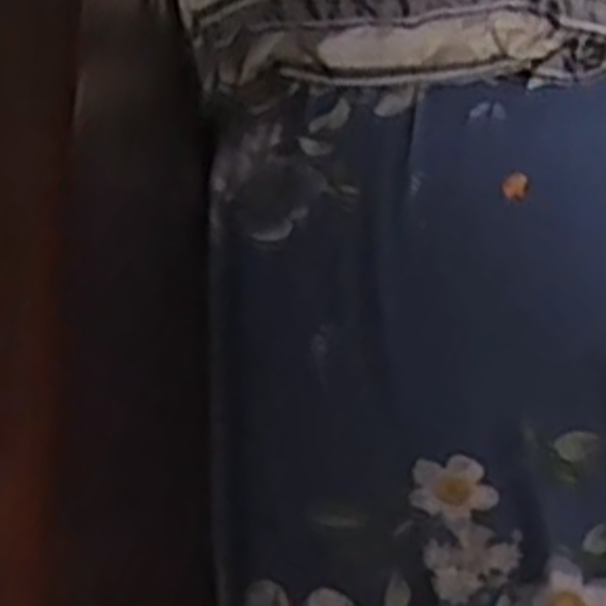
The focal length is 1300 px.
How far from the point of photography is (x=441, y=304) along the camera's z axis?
104.5cm

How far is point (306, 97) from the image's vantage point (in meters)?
1.248

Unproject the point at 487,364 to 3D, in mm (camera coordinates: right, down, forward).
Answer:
(143, 48, 999)

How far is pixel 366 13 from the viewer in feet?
3.875

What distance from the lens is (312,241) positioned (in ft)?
3.623

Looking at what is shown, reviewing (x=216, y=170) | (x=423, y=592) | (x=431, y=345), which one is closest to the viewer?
(x=423, y=592)

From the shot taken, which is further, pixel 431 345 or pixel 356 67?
pixel 356 67

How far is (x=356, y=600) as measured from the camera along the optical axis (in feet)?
2.941

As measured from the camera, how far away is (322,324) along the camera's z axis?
1052mm

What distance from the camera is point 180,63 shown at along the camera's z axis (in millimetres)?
1113

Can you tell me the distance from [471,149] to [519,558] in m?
0.428

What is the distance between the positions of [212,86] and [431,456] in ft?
1.351

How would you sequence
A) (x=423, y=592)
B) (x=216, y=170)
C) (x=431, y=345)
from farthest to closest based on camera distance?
1. (x=216, y=170)
2. (x=431, y=345)
3. (x=423, y=592)

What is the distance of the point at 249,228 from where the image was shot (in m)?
1.131

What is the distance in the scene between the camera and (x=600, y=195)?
1.129m

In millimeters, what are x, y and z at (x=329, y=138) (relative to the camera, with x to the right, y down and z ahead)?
(24, -152, 1198)

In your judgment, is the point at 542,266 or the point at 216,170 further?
the point at 216,170

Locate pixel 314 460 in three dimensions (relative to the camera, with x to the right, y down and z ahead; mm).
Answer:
(9, 117, 975)

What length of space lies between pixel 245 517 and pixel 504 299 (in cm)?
27.0

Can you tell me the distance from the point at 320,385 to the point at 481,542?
0.605ft

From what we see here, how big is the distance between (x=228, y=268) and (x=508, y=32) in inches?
14.71

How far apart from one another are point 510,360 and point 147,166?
322 millimetres

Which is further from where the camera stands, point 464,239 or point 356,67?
point 356,67
